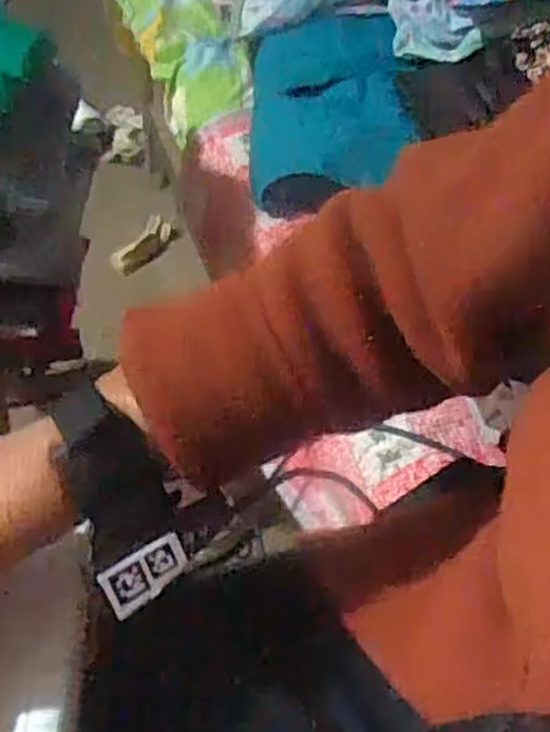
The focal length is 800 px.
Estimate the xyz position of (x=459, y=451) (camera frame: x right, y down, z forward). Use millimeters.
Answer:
(142, 65, 616)

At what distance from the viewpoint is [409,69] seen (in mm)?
876

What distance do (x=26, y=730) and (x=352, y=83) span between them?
0.725 meters

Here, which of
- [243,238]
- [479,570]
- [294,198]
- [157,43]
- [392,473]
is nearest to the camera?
[479,570]

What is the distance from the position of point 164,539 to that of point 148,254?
0.949 metres

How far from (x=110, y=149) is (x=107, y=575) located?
1.212 meters

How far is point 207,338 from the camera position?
356 millimetres

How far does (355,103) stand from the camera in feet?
2.789

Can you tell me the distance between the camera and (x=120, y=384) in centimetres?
35.9

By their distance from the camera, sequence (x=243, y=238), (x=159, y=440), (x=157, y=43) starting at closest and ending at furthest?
(x=159, y=440) → (x=243, y=238) → (x=157, y=43)

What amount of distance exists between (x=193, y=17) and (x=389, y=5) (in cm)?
23.7

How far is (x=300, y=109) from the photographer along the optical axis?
33.50 inches

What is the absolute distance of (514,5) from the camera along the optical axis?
74.3 centimetres

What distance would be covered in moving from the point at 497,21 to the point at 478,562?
0.571 meters

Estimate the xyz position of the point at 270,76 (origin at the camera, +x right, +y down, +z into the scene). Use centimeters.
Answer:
(-0.4, -32.7, 89.0)

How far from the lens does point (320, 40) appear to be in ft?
2.999

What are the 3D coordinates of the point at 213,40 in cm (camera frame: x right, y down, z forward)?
(-7.2, -38.7, 93.8)

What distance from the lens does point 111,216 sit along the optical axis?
129.3cm

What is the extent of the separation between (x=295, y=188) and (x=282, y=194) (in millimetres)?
14

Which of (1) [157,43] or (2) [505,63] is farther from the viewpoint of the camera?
(1) [157,43]

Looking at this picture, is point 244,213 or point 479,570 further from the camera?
point 244,213

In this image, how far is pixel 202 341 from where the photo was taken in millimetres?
355

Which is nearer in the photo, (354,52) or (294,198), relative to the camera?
(294,198)
